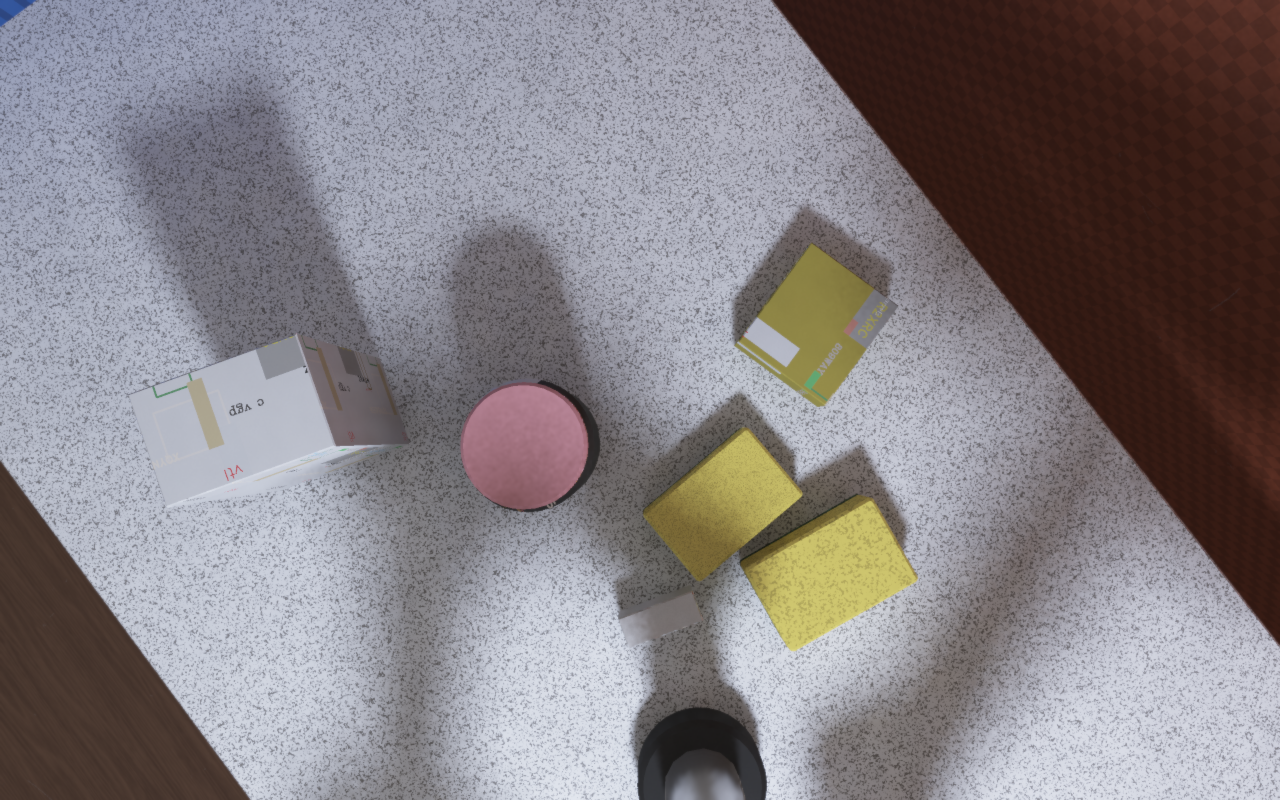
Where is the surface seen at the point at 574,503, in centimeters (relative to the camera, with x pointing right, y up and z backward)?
(-4.7, -7.3, -64.5)

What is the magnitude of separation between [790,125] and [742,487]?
0.864ft

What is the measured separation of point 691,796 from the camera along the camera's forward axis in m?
0.531

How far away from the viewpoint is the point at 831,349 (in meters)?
0.619

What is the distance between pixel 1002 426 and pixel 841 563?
159 millimetres

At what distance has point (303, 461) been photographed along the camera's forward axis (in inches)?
19.89

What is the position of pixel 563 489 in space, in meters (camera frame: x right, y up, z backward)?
(-0.045, -0.053, -0.538)

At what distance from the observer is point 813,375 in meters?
0.619

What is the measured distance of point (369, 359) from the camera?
2.032 ft

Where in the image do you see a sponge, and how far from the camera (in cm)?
(722, 503), 61.7 cm

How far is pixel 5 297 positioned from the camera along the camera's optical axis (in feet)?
2.136

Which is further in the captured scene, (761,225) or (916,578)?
(761,225)

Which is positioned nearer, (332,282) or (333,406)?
(333,406)

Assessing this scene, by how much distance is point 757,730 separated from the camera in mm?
639

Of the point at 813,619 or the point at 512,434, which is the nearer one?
the point at 512,434

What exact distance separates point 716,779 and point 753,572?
0.427 feet

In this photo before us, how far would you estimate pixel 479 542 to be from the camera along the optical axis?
2.113ft

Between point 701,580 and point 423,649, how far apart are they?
203 millimetres
